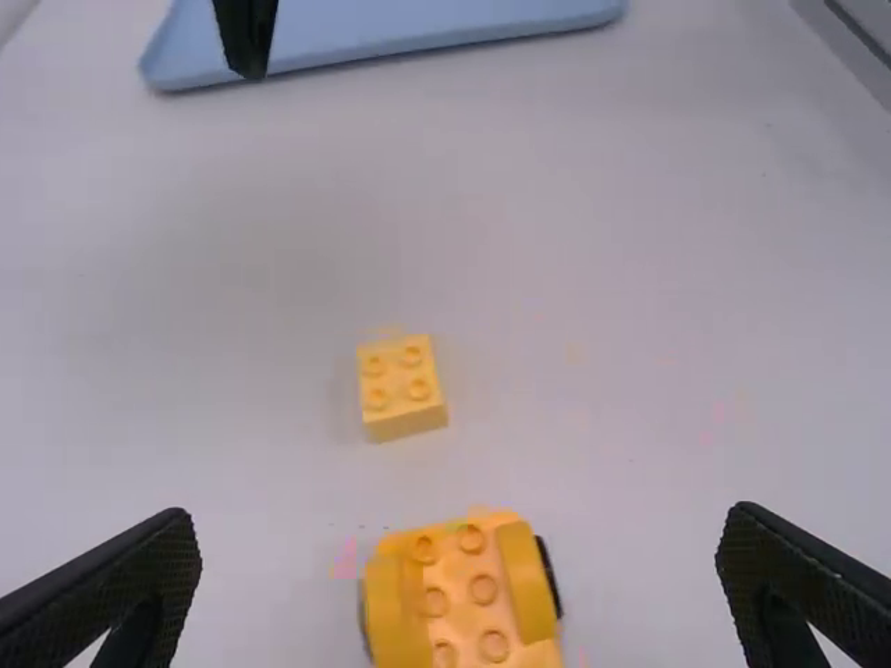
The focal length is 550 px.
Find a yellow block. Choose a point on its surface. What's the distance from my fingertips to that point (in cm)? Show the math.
Where the fingertips would meet: pixel (460, 536), depth ≈ 9.5 cm
Yellow block: pixel (400, 388), depth ≈ 21.7 cm
Forward = object depth − fingertip depth = 21.7 − 9.5 = 12.2 cm
Right of the fingertips ≈ -2.3 cm
Down from the fingertips ≈ -1.5 cm
Distance = √(forward² + right² + down²) = √(12.2² + (-2.3)² + (-1.5)²) = 12.5 cm
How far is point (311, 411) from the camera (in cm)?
23.9
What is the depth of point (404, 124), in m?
0.355
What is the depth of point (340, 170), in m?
0.335
